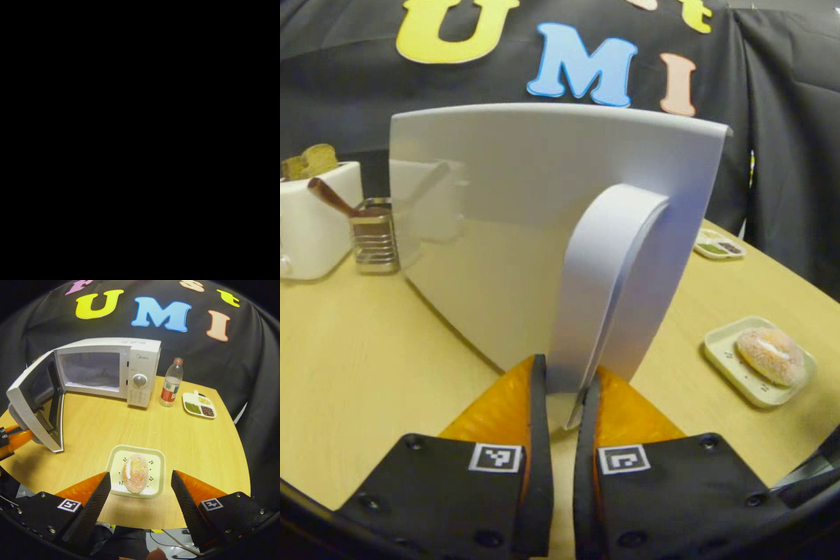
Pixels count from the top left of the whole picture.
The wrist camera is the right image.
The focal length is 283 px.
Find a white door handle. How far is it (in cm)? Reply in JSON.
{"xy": [606, 280], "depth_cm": 8.9}
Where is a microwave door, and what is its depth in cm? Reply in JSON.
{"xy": [527, 192], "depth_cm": 14.1}
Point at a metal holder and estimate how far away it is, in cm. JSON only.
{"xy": [377, 234], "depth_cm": 35.5}
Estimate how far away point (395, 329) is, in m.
0.290
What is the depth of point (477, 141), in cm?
15.7
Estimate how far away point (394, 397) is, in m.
0.202
